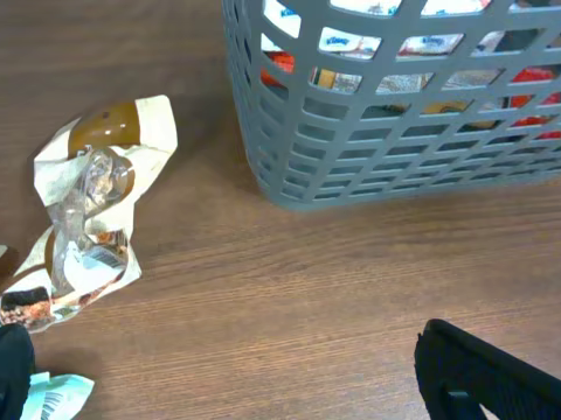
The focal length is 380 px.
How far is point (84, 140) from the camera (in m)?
0.34
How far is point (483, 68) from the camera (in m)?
0.17
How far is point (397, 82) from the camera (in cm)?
18.6
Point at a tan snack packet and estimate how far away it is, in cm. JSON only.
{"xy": [104, 156], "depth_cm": 31.3}
